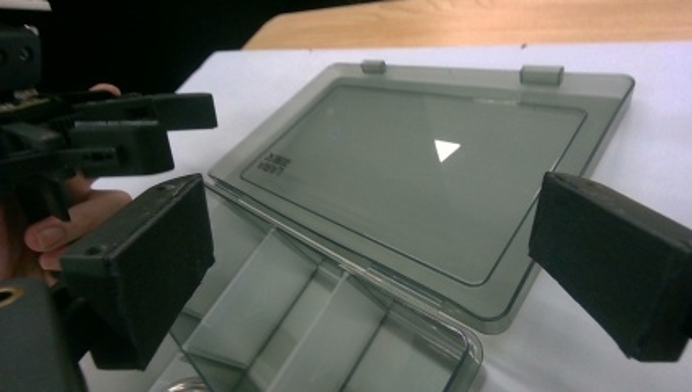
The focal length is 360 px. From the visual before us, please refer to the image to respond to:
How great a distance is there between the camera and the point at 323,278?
185 millimetres

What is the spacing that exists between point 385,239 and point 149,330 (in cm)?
12.7

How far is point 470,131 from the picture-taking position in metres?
0.20

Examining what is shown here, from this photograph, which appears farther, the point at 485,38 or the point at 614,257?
the point at 485,38

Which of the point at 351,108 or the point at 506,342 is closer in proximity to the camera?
the point at 506,342

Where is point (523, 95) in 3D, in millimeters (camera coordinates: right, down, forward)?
(98, -56, 193)

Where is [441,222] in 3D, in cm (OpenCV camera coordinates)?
(4.7, 1.3, 17.3)

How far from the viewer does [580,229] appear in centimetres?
6.9

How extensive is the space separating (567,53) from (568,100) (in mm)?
38

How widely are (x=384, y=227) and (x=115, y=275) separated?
0.14 meters

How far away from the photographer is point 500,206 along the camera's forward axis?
0.16 metres

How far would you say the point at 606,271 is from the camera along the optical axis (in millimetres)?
64

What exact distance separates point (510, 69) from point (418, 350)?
6.62 inches

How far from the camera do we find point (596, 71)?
181mm

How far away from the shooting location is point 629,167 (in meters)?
0.15

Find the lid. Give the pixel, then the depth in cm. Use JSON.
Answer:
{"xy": [425, 172], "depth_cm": 19.5}

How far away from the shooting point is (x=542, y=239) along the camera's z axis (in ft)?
0.27

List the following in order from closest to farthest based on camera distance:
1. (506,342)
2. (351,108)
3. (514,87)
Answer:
(506,342), (514,87), (351,108)
